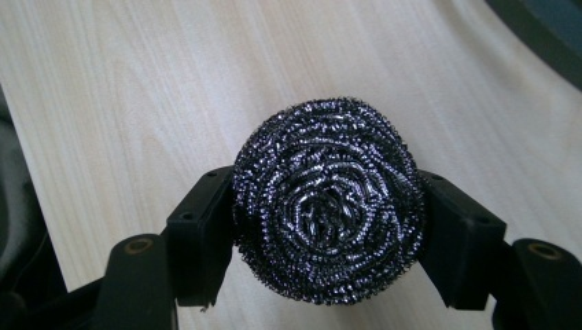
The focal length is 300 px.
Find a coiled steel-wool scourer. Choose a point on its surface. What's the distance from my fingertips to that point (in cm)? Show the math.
Where the fingertips would meet: pixel (314, 182), depth ≈ 11.2 cm
Coiled steel-wool scourer: pixel (330, 206), depth ≈ 6.6 cm
Ahead = object depth − fingertip depth = 6.6 − 11.2 = -4.6 cm
Right of the fingertips ≈ 0.0 cm
Down from the fingertips ≈ 0.3 cm
Straight-line distance = √(ahead² + right² + down²) = √((-4.6)² + 0.0² + 0.3²) = 4.6 cm
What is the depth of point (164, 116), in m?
0.148
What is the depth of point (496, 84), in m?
0.127
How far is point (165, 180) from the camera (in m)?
0.146
